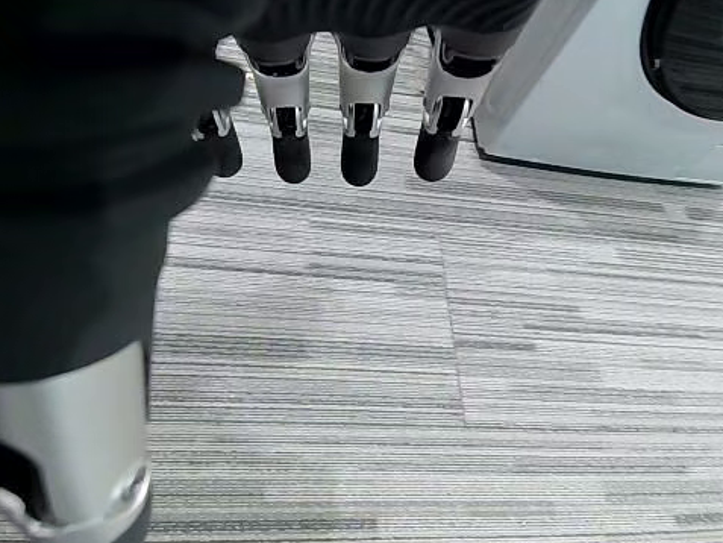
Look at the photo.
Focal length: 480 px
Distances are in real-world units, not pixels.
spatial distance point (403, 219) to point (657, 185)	20.2 inches
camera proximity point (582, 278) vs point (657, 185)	Point (582, 278)
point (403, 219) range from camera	30.1 inches
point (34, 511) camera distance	2.5 inches
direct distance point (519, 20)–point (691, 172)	38.3 inches
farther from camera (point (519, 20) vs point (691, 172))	Point (691, 172)
